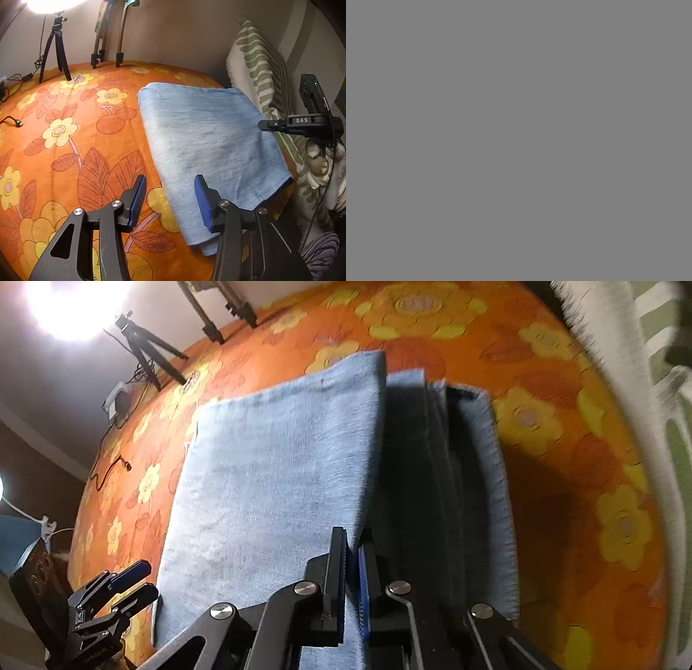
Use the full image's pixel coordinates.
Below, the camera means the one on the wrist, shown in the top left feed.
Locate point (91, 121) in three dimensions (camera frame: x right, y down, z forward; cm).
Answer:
(-12.2, -3.0, 17.4)

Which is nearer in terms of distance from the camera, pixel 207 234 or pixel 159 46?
pixel 207 234

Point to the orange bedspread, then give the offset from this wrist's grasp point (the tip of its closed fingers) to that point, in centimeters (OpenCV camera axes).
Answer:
(65, 134), offset (-15.0, -4.5, 1.3)

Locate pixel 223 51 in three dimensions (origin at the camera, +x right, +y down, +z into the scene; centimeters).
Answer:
(26.0, -45.0, 51.8)

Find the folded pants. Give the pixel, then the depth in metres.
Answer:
[207, 138], 0.179 metres

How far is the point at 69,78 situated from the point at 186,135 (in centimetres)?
32.5

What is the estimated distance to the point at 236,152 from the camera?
0.581 feet

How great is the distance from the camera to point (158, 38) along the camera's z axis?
38.5 centimetres

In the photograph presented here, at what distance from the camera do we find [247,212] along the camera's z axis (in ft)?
0.22

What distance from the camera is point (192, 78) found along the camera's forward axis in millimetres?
439

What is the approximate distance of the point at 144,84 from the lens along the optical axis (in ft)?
1.01

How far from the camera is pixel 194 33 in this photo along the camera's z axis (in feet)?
1.34

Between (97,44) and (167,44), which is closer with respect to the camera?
(97,44)

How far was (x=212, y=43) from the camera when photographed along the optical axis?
467 millimetres

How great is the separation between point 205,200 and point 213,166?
81 millimetres

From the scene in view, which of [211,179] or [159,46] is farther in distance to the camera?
[159,46]

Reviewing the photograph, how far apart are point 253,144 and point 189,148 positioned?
123 millimetres

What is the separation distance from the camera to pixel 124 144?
166 millimetres

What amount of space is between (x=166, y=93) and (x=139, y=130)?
8.0 cm
